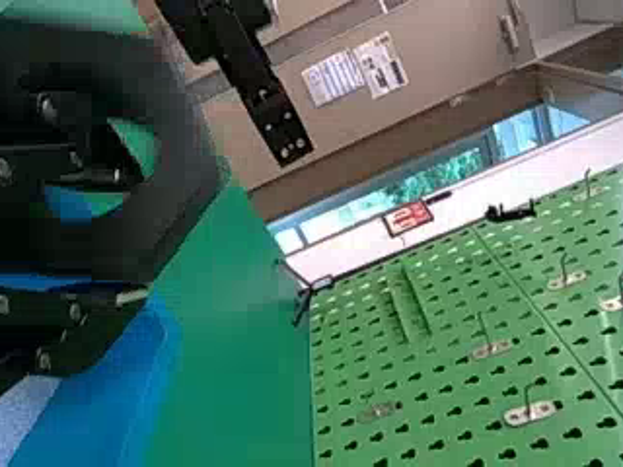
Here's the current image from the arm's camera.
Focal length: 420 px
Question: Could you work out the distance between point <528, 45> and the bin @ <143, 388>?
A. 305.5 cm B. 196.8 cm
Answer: A

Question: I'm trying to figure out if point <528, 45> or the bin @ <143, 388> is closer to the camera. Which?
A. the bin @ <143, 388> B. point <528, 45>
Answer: A

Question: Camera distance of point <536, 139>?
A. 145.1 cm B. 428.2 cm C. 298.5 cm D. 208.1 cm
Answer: C

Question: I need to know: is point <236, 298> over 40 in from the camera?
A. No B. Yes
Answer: A

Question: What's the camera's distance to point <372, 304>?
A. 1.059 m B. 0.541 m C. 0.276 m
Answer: A

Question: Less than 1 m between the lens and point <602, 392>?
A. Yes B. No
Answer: A

